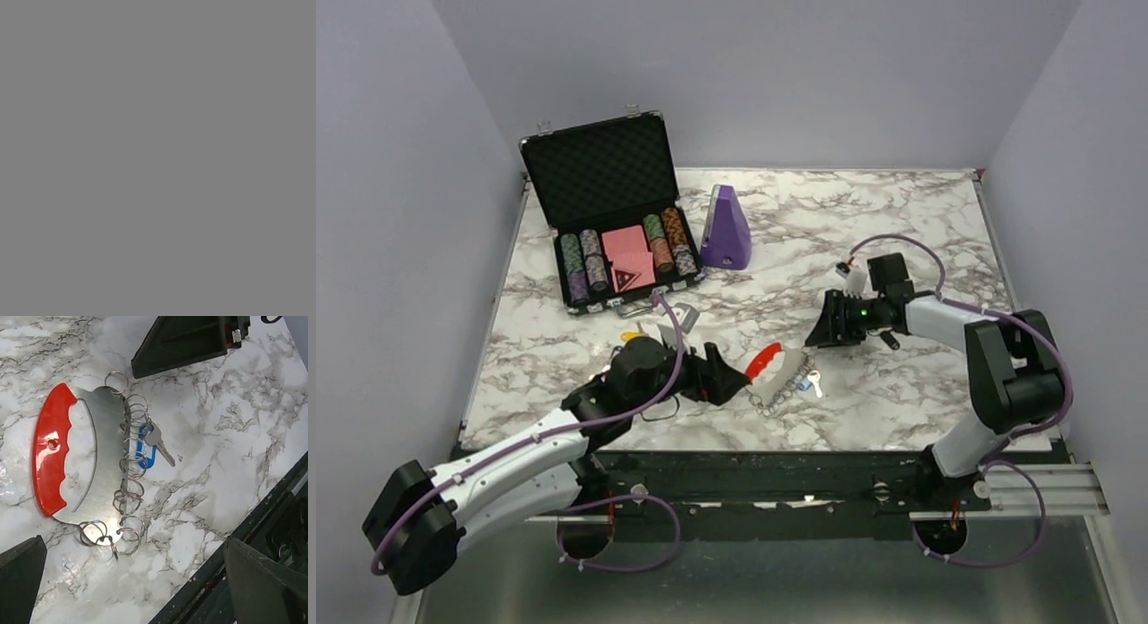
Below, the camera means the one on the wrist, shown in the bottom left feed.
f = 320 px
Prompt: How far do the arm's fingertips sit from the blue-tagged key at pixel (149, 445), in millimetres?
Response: 195

